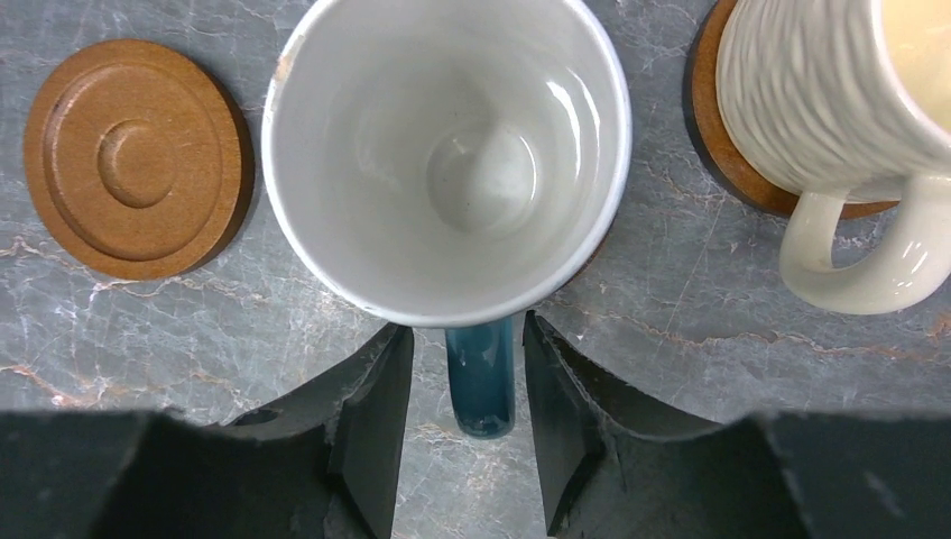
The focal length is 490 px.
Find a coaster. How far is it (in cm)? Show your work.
Pixel: (140, 154)
Edges: (109, 41), (167, 276)
Size in pixels = √((167 - 109)² + (276 - 41)²) = 242 px
Real size ≈ 10.8 cm
Depth = focal length × real size / size in pixels = 490 × 10.8 / 242 = 21.9 cm
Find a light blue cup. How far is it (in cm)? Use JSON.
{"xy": [381, 190], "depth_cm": 13.9}
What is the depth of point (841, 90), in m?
0.12
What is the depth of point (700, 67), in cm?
18.9
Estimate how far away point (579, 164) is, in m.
0.12
